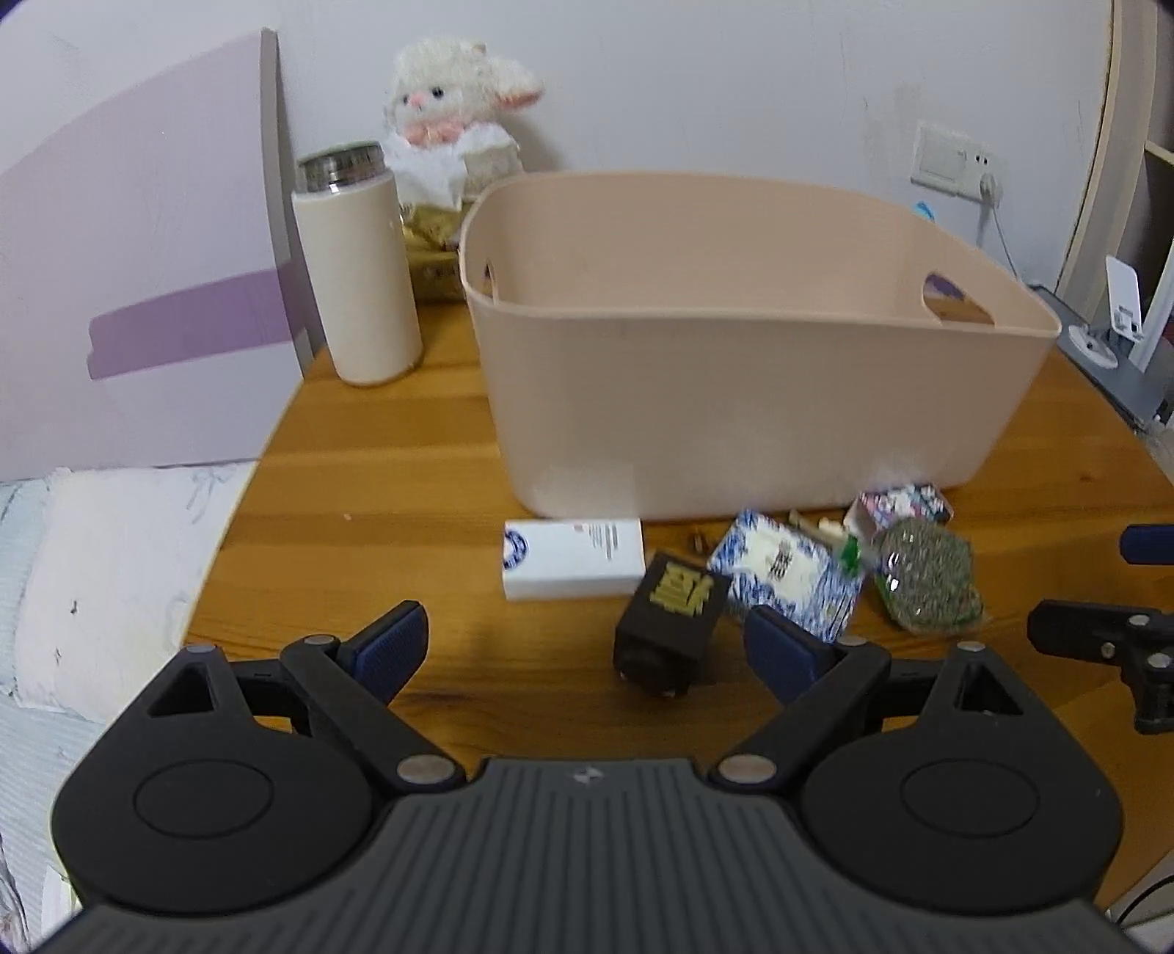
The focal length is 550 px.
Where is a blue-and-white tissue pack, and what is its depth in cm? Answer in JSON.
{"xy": [780, 568], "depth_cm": 21.2}
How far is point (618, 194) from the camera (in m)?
0.315
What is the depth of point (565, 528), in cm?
23.7
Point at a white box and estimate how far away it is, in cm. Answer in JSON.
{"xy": [548, 558], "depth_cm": 22.6}
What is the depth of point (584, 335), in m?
0.169
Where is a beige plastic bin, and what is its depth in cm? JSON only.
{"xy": [695, 346], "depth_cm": 17.3}
